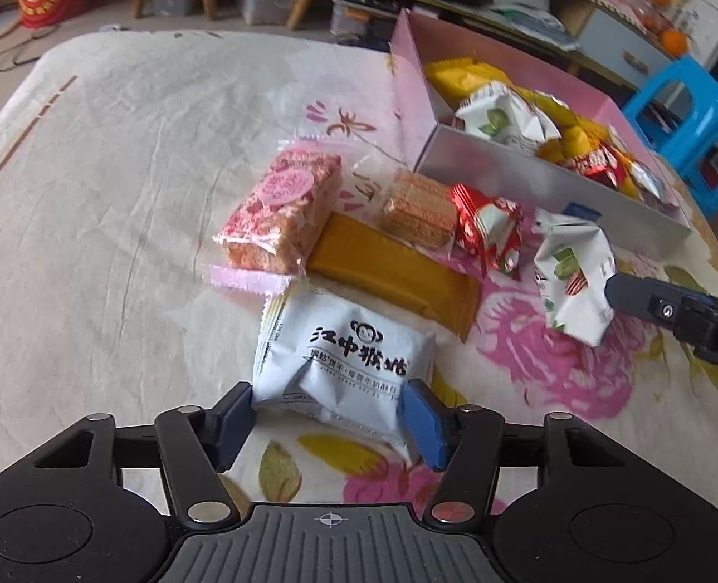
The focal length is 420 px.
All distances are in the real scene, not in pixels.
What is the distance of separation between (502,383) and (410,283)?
0.069 meters

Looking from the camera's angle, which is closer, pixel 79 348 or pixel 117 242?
pixel 79 348

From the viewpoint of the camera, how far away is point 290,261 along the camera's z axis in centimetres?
17.3

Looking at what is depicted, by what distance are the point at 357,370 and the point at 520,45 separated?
3.981 feet

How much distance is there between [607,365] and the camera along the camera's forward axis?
218mm

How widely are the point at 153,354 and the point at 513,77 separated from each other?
397mm

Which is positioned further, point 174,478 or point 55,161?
point 55,161

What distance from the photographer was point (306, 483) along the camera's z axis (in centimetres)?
15.1

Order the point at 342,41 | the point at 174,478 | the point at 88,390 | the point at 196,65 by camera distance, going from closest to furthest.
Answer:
the point at 174,478 → the point at 88,390 → the point at 196,65 → the point at 342,41

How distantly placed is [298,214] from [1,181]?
0.192 m

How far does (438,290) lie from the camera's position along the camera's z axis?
0.668 ft

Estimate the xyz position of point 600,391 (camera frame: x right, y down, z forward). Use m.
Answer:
(0.140, 0.057, 0.207)

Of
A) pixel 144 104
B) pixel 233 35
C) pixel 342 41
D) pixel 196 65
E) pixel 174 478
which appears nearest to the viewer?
pixel 174 478

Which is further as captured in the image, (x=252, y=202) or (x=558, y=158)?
(x=558, y=158)

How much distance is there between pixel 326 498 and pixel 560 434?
0.100 m

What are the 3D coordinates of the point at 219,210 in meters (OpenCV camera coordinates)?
(-0.073, -0.043, 0.207)

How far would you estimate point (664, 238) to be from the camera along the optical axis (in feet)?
0.897

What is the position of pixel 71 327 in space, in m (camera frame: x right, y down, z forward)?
(-0.128, 0.016, 0.154)

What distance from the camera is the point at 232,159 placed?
0.746 ft

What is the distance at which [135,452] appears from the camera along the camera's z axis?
8.2cm

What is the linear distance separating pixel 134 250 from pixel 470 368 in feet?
0.573

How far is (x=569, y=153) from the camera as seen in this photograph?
29.6cm

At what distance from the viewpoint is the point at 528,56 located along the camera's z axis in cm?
33.8
